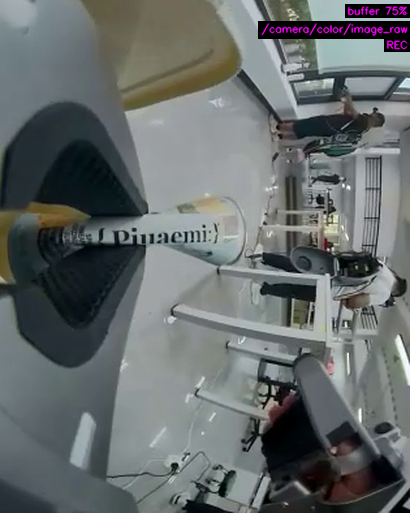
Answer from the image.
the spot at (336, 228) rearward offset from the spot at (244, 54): 325 cm
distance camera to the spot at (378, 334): 398 cm
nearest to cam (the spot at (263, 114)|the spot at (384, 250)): the spot at (263, 114)
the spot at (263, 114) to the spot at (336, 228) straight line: 362 cm
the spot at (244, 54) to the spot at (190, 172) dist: 109 cm
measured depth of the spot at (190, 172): 105 cm
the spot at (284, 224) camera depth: 368 cm
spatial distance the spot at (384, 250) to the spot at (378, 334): 231 cm
